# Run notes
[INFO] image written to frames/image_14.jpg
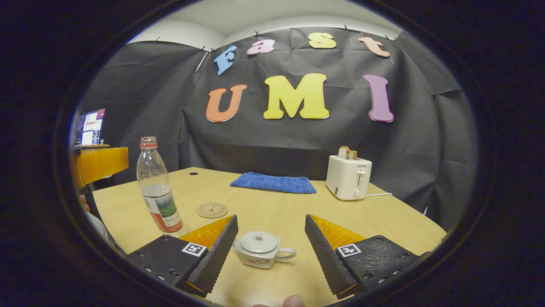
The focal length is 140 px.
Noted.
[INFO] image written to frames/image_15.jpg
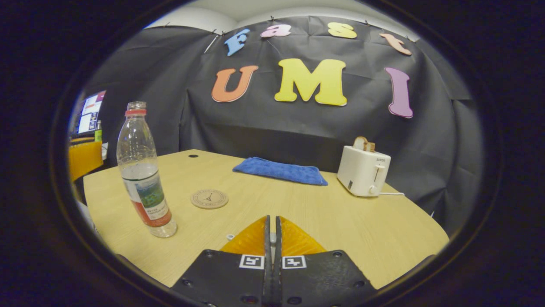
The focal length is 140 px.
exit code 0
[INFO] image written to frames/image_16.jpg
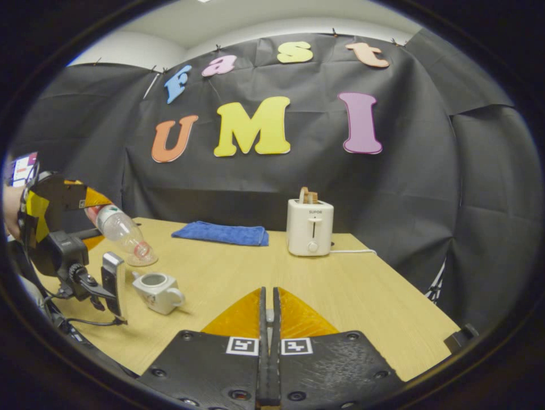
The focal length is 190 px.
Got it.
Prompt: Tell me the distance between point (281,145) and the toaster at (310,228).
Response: Estimated: 41.4 cm.

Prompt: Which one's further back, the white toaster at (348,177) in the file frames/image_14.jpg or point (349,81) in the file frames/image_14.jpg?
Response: I think point (349,81) in the file frames/image_14.jpg.

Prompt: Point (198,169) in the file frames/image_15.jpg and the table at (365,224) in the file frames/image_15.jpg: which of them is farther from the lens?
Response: Point (198,169) in the file frames/image_15.jpg is deeper.

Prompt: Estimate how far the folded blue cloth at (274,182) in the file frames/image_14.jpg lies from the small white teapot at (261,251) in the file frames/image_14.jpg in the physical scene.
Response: Looks like 45.5 cm.

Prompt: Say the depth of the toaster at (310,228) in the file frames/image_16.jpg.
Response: Close to 48.4 cm.

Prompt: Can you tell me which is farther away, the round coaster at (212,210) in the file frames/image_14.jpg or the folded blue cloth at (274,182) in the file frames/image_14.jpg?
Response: The folded blue cloth.

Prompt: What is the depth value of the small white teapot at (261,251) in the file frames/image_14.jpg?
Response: Somewhere near 13.2 cm.

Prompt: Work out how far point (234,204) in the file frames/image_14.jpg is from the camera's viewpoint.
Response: Close to 38.9 cm.

